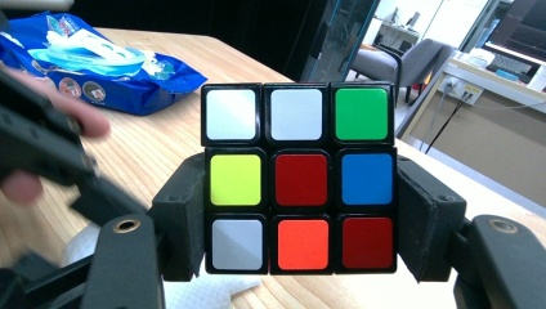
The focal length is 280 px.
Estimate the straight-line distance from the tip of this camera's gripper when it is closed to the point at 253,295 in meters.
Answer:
0.104

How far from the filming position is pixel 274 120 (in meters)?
0.084

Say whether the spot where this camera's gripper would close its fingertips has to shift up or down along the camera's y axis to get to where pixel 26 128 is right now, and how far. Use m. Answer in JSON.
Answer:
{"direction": "up", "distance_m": 0.018}

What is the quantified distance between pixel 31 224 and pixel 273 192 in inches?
6.84

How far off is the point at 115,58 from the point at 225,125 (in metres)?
0.300

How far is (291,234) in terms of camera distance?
0.270 ft

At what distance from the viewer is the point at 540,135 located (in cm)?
118.4

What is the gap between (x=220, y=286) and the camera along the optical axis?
17.2 cm

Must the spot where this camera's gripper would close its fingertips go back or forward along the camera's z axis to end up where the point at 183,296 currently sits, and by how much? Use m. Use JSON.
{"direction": "forward", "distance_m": 0.048}

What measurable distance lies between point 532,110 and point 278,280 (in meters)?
1.502

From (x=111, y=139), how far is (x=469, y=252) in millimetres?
276

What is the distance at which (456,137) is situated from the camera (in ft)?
4.510

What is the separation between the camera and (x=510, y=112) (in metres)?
1.219

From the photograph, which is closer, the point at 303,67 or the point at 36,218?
the point at 36,218

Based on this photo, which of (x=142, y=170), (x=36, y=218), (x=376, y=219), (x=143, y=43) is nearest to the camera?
(x=376, y=219)

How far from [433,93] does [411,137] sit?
0.257m

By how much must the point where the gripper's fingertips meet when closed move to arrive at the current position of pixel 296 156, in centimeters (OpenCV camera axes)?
(-0.2, -0.6, -3.0)

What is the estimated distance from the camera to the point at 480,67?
1370 millimetres

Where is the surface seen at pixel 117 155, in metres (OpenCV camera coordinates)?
(-0.135, 0.001, 0.243)

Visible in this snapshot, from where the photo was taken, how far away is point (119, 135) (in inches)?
10.44

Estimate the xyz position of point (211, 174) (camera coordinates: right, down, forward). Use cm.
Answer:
(-1.8, 0.6, 8.5)

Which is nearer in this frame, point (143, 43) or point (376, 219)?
point (376, 219)

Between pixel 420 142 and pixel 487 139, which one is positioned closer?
pixel 487 139

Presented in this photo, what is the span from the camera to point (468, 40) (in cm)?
378.4

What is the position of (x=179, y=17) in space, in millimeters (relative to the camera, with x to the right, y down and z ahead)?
(-422, -625, 1271)

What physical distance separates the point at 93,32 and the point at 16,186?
288 mm

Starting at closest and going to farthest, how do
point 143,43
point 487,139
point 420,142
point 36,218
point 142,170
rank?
point 36,218 < point 142,170 < point 143,43 < point 487,139 < point 420,142
